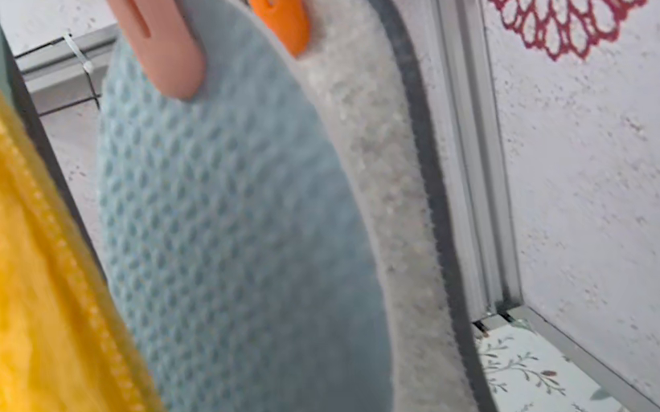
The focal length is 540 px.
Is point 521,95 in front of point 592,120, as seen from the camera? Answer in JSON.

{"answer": false}

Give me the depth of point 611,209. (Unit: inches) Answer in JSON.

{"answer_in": 19}

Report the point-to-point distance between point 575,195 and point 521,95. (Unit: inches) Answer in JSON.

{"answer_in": 4}

